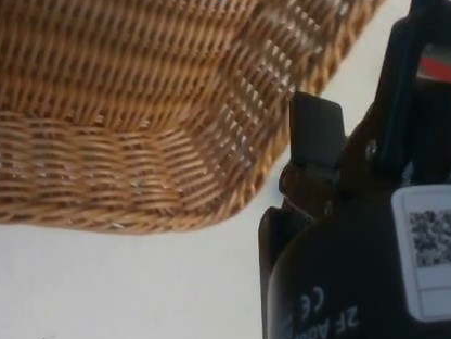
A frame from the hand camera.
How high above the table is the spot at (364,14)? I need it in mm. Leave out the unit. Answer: 60
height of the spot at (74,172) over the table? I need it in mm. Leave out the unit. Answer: 41
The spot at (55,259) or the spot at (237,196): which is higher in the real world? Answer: spot at (237,196)
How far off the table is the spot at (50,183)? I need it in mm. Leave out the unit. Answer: 48
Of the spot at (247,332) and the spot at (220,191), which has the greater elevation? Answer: spot at (220,191)
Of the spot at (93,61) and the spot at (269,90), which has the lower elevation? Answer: spot at (93,61)
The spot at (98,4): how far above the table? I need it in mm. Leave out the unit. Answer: 15
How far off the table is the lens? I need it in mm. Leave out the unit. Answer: 307
